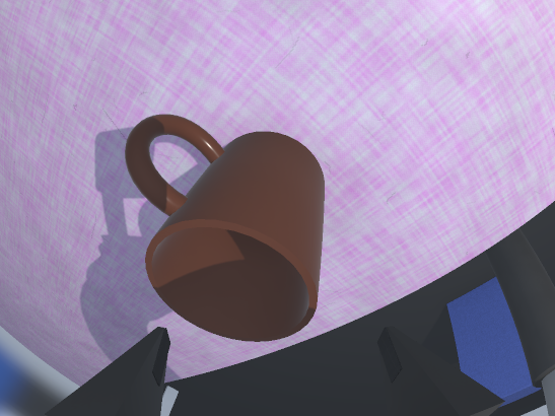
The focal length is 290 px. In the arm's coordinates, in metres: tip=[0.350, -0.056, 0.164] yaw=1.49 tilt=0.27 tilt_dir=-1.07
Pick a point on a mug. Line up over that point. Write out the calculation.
Mug: at (247, 201)
Where the gripper would land: (305, 188)
Offset right in the image ≈ -0.017 m
Offset up in the image ≈ 0.030 m (measured in the arm's xy plane; from this camera angle, the point appears below the landing spot)
Image right, in the arm's axes = (cos(yaw), sin(yaw)) = (cos(1.49), sin(1.49)) = (0.081, 0.997)
Image up, in the arm's axes = (-sin(yaw), cos(yaw)) = (-0.997, 0.081)
Move = offset right × image right + offset up × image up = -0.017 × (0.081, 0.997) + 0.030 × (-0.997, 0.081) = (-0.031, -0.015) m
Goal = tip + move = (0.350, -0.056) + (-0.031, -0.015) = (0.319, -0.071) m
Distance to move = √((-0.031)² + (-0.015)²) = 0.034 m
Already lined up (within 0.02 m)? 0.034 ≥ 0.02, so no
